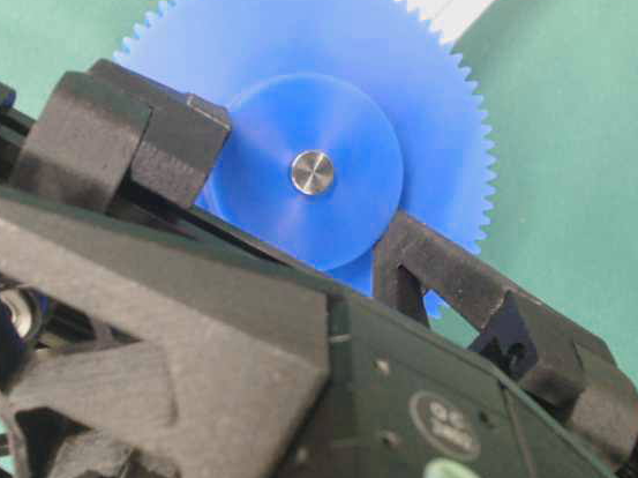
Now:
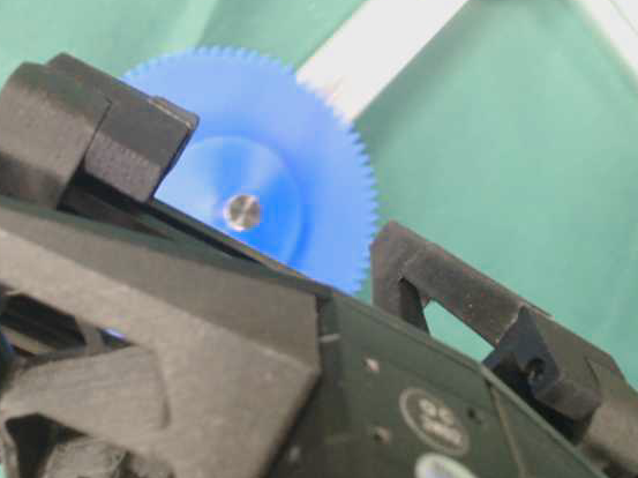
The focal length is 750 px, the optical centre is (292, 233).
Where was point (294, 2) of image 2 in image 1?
out of view
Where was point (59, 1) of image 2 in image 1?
out of view
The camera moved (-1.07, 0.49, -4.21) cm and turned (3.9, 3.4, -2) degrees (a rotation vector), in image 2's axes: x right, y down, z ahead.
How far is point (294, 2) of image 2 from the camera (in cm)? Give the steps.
In image 1: out of view, so can't triangulate
Depth by eye ≈ 33.8 cm
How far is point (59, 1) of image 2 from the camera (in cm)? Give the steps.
In image 1: out of view, so can't triangulate
Depth by eye ≈ 34.9 cm
